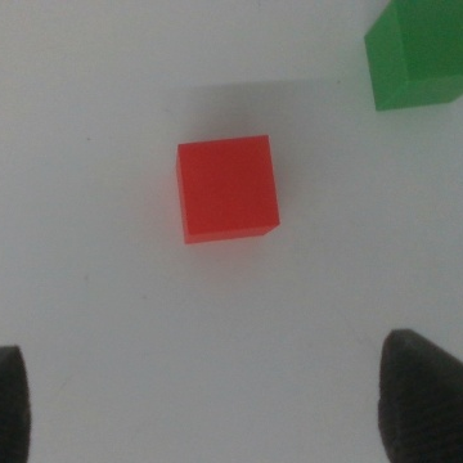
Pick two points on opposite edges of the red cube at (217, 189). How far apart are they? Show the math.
Physical span ≈ 4.9 cm
Endpoints: (180, 194), (273, 184)
Span in the image = √((273 − 180)² + (194 − 184)²) = 94 px
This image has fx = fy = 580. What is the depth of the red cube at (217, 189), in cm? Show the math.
Distance from the camera = focal length × physical span / span in the image = 580 × 4.9 / 94 = 30.2 cm
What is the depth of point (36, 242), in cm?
35.2
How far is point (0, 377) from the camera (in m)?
0.102
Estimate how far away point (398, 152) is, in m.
0.368
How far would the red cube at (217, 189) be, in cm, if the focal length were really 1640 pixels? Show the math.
Distance from the camera = focal length × physical span / span in the image = 1640 × 4.9 / 94 = 85.5 cm
